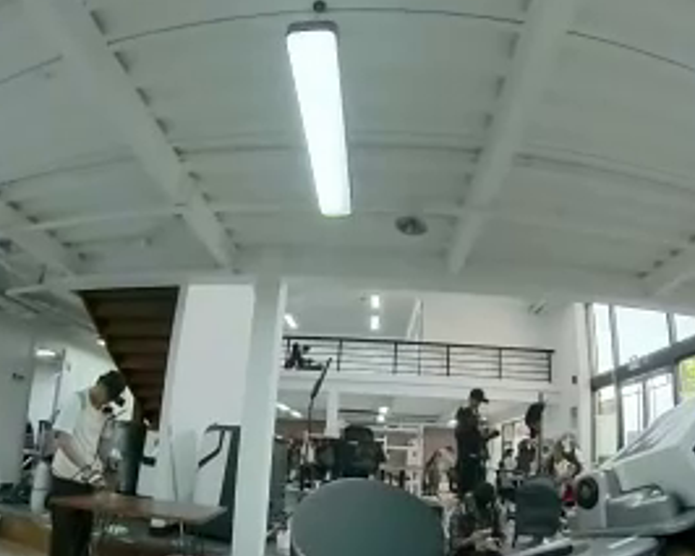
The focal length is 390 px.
**Question:** How far away does the spot at x=259, y=160 sit from the point where this was shot? A rough figure will do.
**Answer:** 9 feet

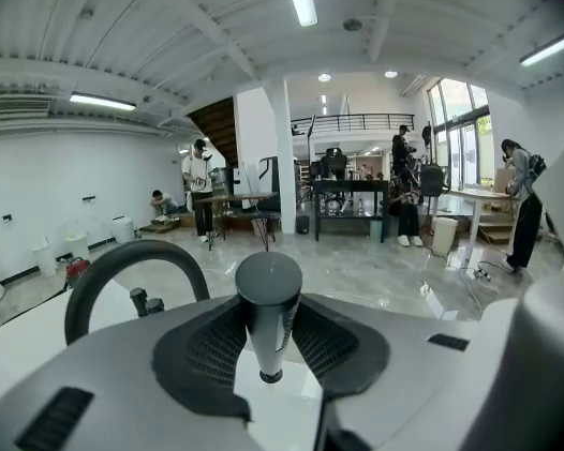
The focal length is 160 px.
**Question:** How far away does the spot at x=301, y=72 sit from the point where this was shot? A rough figure will do.
**Answer:** 7 feet

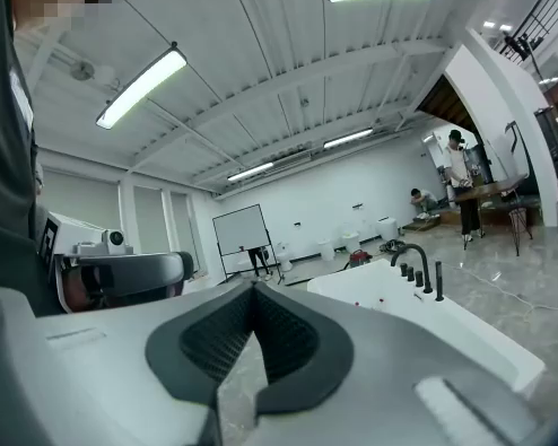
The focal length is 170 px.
**Question:** How far away does the spot at x=246, y=194 sit from the point where this was shot? A rough figure will do.
**Answer:** 17 feet

